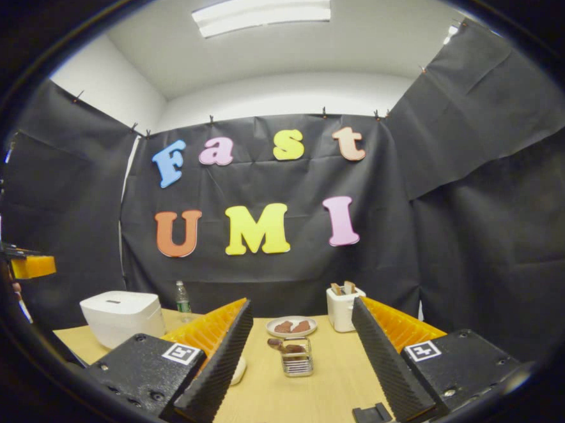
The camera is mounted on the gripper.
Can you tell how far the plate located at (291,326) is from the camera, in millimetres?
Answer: Somewhere near 706 mm.
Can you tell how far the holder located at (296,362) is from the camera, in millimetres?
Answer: Somewhere near 369 mm.
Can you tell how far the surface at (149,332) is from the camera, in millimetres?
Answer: Somewhere near 418 mm.
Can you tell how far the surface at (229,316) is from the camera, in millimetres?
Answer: Somewhere near 125 mm.
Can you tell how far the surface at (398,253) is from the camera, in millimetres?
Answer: Somewhere near 981 mm.
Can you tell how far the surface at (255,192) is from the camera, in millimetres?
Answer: Somewhere near 1188 mm.
